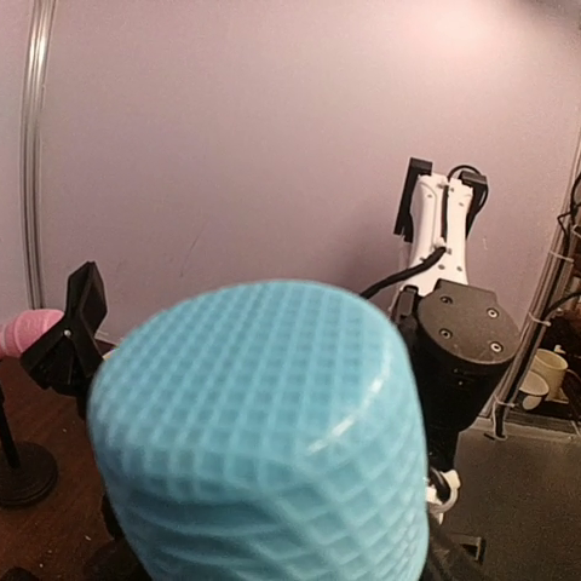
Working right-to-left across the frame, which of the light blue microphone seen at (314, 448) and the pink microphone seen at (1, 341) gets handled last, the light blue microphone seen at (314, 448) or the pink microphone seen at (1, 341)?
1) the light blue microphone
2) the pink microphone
2
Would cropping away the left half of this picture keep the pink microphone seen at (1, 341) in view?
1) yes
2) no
2
